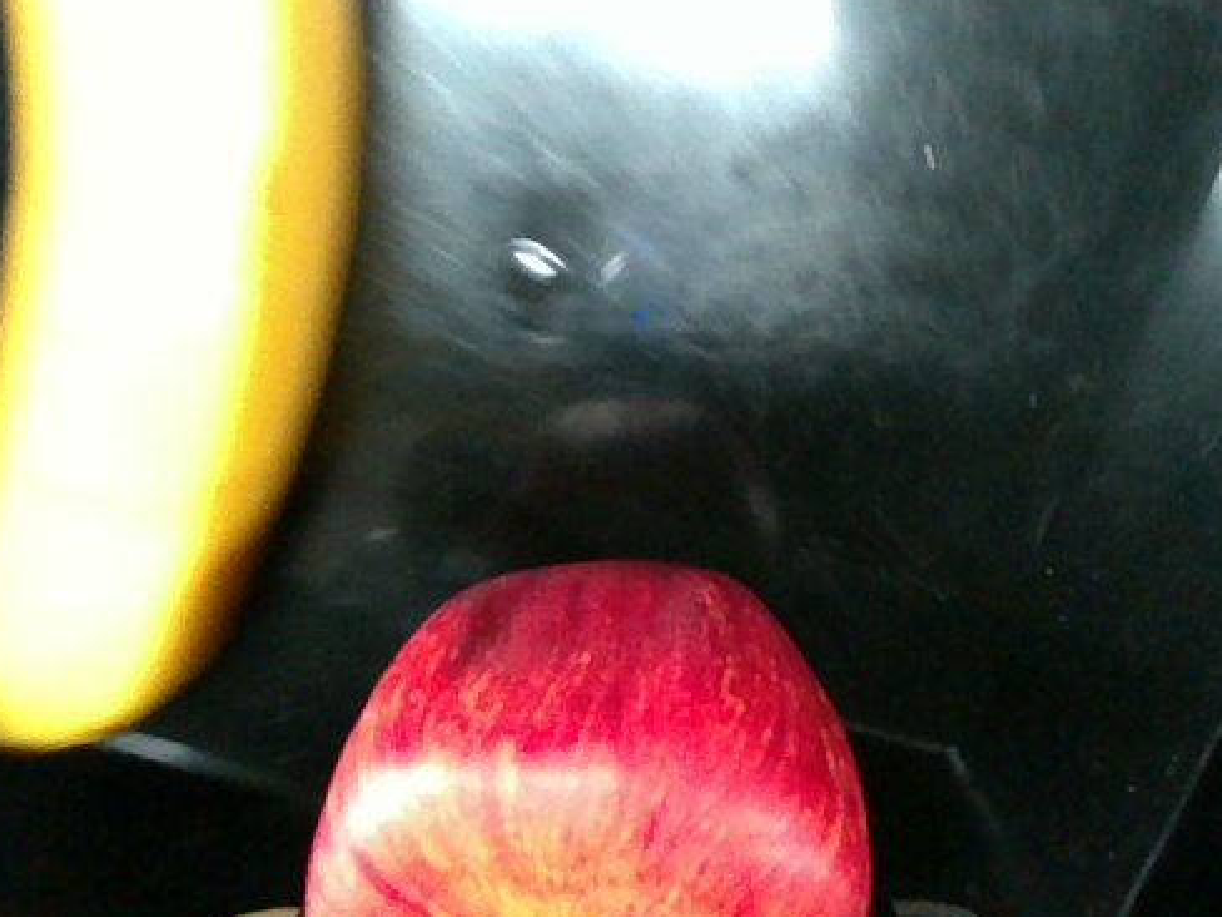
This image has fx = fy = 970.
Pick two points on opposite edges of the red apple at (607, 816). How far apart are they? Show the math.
Real span ≈ 5.9 cm
Endpoints: (319, 816), (867, 816)
Apparent span = 867 - 319 = 548 px
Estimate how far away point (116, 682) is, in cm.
15.0
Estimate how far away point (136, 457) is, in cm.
13.3
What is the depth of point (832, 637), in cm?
18.1
